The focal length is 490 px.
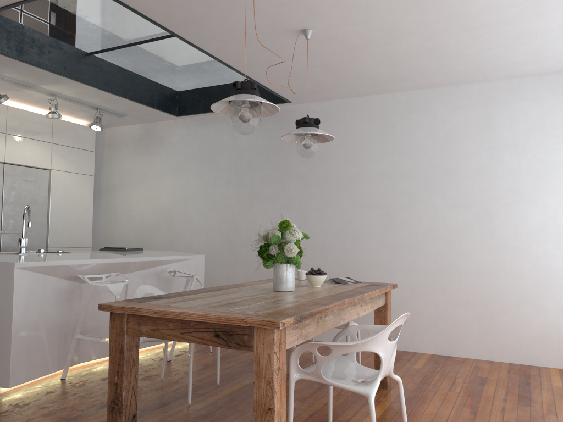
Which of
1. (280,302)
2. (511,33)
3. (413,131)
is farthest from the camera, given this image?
(413,131)

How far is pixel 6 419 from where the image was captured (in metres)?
2.79

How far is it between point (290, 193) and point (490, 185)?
199cm

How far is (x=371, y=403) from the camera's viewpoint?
6.97 ft

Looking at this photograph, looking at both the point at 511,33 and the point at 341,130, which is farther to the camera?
the point at 341,130

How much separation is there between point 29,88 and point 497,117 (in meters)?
4.42

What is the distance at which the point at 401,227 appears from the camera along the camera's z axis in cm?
470

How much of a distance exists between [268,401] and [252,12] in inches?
93.7

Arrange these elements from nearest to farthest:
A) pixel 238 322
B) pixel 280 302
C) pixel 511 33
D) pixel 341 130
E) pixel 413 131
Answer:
pixel 238 322, pixel 280 302, pixel 511 33, pixel 413 131, pixel 341 130

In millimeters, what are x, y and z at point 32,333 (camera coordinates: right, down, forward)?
(-1721, 848, 3366)

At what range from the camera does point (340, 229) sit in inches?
196

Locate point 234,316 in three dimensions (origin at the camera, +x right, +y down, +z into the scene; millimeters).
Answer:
(-191, 429, 1976)

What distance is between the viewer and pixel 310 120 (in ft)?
10.9

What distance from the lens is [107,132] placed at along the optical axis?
655 cm

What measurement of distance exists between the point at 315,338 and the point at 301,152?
2.45 metres

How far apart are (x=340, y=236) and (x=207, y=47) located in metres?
2.28

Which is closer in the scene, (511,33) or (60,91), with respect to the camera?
(511,33)

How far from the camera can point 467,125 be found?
177 inches

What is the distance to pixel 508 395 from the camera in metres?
3.32

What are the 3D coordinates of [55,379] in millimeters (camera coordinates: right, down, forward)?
(-1653, 1235, 3562)

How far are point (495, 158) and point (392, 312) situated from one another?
1.72 metres

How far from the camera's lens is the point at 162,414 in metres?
2.90

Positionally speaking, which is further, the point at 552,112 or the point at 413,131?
the point at 413,131
